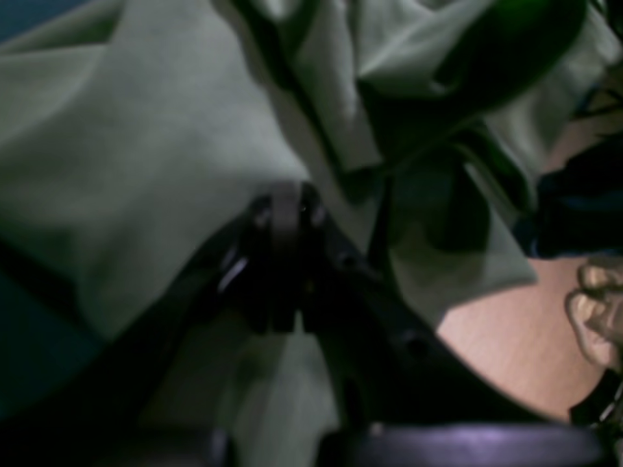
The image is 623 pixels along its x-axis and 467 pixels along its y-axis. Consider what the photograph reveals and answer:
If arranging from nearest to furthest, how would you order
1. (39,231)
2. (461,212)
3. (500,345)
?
(39,231) → (461,212) → (500,345)

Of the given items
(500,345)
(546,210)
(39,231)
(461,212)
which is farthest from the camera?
(500,345)

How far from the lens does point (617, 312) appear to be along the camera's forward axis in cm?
138.2

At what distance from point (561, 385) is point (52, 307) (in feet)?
5.582

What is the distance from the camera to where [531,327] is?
1.339 m

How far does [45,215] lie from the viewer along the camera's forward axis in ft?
0.311

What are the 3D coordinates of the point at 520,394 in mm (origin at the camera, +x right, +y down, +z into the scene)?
(721, 558, 1268)

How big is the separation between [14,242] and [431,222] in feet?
0.515

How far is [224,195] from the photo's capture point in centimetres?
11.3

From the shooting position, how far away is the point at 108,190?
10.1cm

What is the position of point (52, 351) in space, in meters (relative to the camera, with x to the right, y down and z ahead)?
(-0.085, 0.039, 0.108)

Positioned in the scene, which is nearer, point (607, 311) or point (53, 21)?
point (53, 21)

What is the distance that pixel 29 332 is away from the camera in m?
0.107

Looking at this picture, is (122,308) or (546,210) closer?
(122,308)

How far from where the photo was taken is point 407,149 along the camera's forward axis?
0.140 meters

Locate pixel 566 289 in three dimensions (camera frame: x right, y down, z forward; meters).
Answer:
(1.003, 0.223, 1.463)

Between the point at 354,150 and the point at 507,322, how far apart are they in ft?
4.494

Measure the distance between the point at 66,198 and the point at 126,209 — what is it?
17 mm

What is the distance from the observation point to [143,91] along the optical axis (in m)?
0.111

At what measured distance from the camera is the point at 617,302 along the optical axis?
1.390m

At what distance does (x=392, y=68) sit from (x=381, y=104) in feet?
0.042

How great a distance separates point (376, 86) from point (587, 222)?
78.6 cm

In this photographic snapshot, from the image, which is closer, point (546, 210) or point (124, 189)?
point (124, 189)
